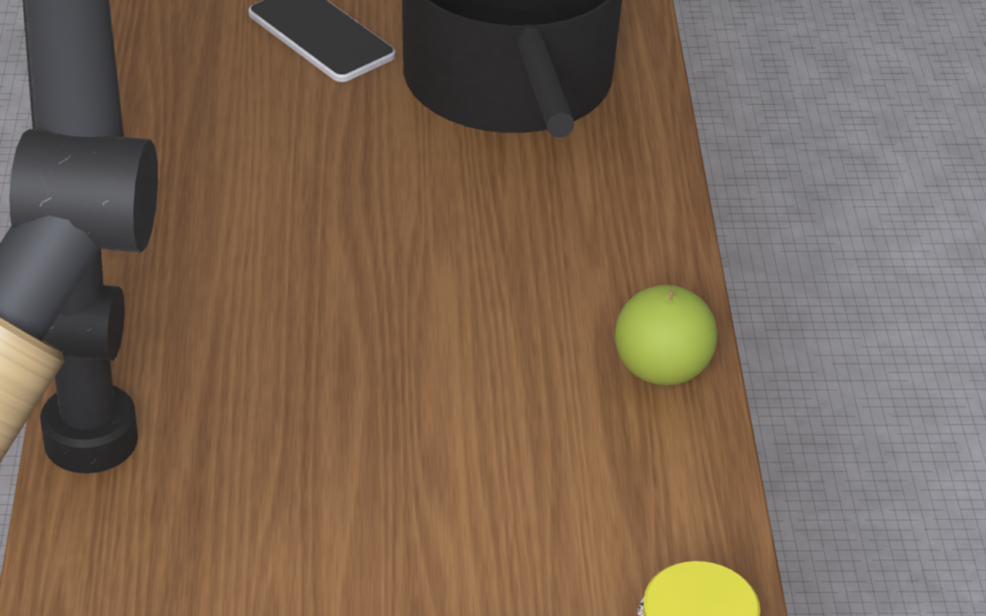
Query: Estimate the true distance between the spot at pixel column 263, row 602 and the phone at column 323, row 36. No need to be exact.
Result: 0.7m.
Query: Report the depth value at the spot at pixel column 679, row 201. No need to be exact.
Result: 1.9m.
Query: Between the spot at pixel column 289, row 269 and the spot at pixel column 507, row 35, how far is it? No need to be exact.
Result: 0.3m.
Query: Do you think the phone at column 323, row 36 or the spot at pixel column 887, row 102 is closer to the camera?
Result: The phone at column 323, row 36.
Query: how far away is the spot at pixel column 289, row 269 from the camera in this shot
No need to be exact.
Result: 1.8m.
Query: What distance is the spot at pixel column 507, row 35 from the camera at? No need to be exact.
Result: 1.8m.
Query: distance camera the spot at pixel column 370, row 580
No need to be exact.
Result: 1.5m.
